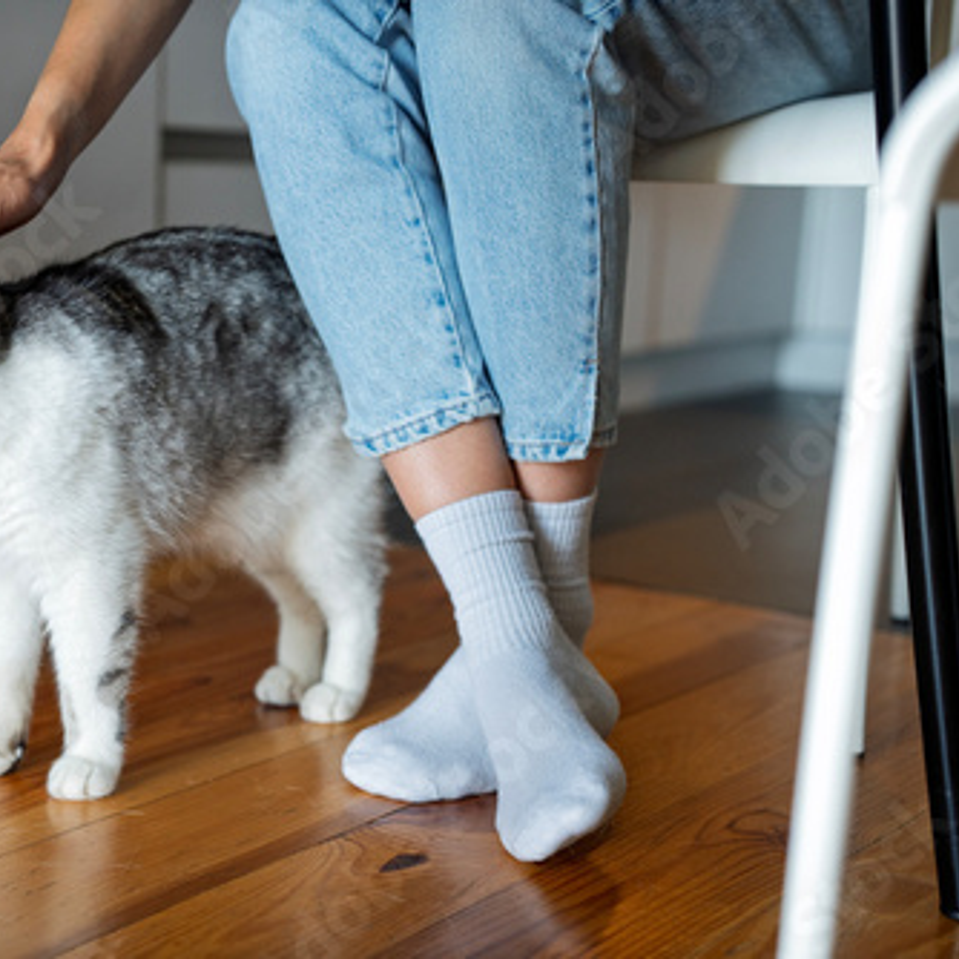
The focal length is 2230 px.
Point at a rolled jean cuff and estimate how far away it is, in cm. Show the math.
Position in the image: (423, 426)
Endpoints: (354, 446), (495, 403)
Apparent span = sqrt((495 - 354)^2 + (446 - 403)^2) = 147 px
Real span: about 10.6 cm
Depth = focal length * real span / apparent span = 2230 * 10.6 / 147 = 160.8 cm
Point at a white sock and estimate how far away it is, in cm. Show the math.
Position in the image: (506, 687)
Endpoints: (463, 501), (546, 857)
Apparent span = sqrt((546 - 463)^2 + (857 - 501)^2) = 366 px
Real span: about 26.1 cm
Depth = focal length * real span / apparent span = 2230 * 26.1 / 366 = 159.0 cm
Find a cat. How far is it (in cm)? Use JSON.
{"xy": [87, 457], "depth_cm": 169.6}
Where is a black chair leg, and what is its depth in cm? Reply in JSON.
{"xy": [943, 638], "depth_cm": 148.2}
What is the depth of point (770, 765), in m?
1.777
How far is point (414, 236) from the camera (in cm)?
161.5
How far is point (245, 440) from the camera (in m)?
1.842
